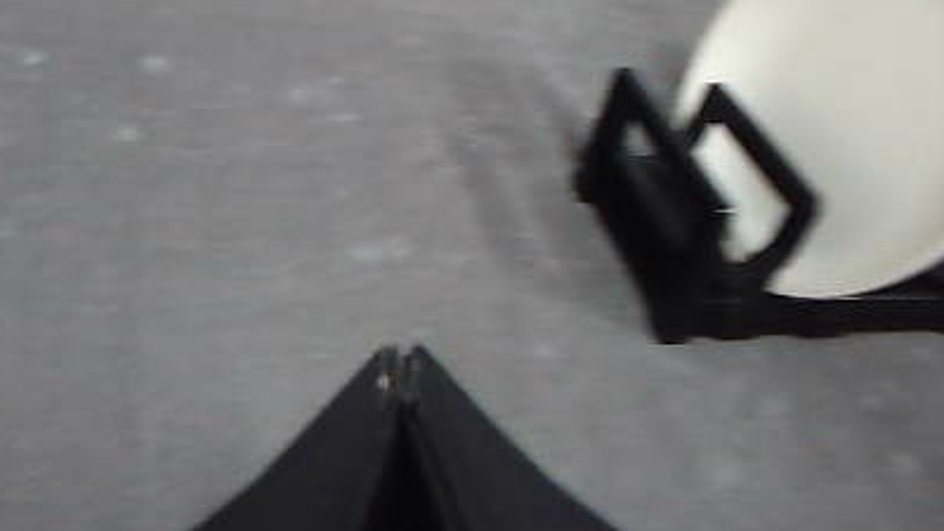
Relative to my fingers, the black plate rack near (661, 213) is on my right.
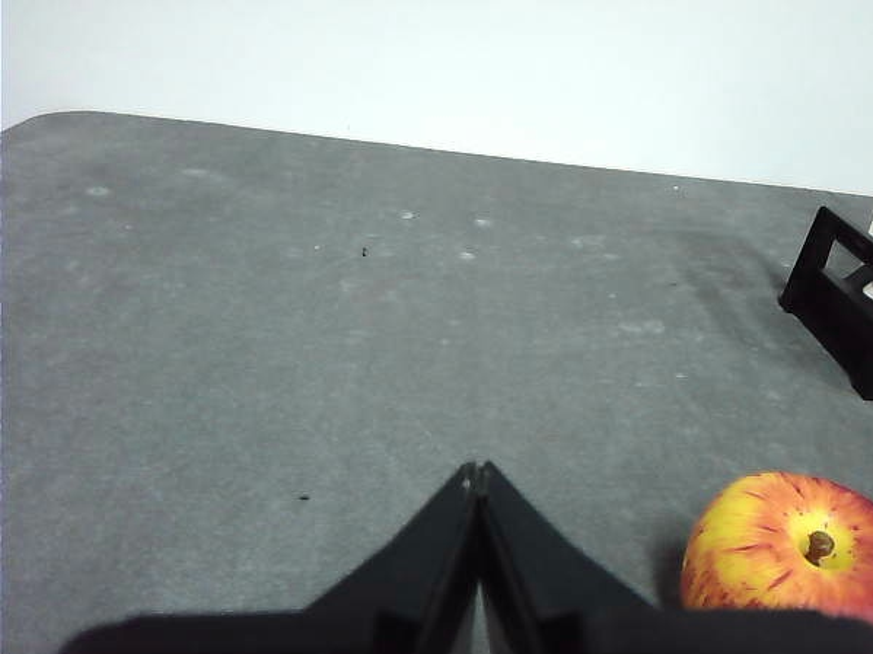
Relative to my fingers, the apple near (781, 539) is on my right.
